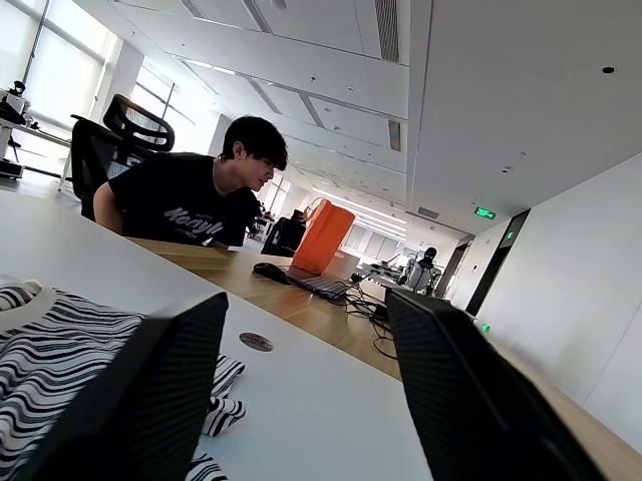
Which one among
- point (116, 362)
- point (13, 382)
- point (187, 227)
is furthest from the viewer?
point (187, 227)

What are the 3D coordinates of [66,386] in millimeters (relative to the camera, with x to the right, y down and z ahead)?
(-163, 80, 196)

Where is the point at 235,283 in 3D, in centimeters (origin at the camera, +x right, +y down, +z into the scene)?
(-18.4, 4.4, 67.7)

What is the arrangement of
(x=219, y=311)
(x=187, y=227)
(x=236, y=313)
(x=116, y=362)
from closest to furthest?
(x=116, y=362), (x=219, y=311), (x=236, y=313), (x=187, y=227)

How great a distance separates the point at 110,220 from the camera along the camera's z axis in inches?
32.80

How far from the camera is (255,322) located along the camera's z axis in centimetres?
44.5

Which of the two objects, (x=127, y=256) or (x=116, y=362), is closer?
(x=116, y=362)

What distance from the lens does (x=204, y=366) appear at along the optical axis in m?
0.083

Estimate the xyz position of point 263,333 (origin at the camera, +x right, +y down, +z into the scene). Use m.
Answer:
(-0.075, 0.097, 0.420)

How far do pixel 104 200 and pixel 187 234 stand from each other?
0.223 m

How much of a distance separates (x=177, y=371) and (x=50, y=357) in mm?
218

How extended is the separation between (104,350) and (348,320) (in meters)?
0.569

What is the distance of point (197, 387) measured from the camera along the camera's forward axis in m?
0.078

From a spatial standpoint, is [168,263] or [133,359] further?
[168,263]

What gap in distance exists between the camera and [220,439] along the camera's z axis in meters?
0.214

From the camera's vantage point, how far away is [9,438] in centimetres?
15.1

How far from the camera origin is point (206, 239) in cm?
93.1

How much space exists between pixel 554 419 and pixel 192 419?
2.98 inches

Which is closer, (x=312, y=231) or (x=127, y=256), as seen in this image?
(x=127, y=256)

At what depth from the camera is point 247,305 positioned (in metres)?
0.515

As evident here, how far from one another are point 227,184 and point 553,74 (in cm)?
196.7

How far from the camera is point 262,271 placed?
861 mm

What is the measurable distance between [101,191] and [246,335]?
72.4 cm
